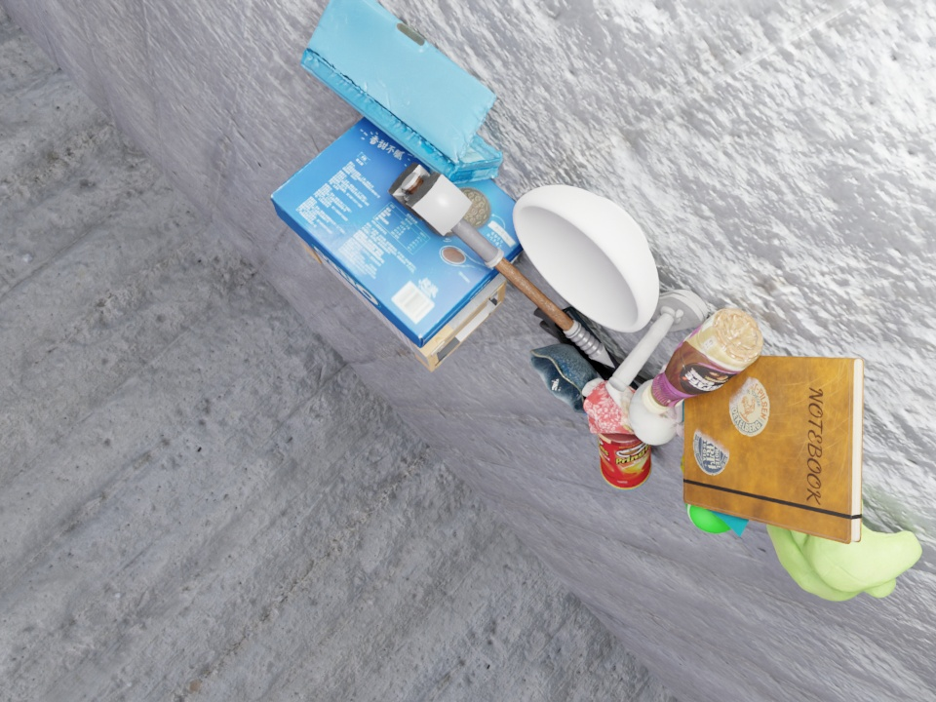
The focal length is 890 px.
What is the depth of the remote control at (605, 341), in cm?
115.8
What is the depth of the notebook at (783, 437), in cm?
87.7
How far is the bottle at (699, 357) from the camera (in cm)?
90.0
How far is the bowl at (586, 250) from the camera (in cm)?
89.9
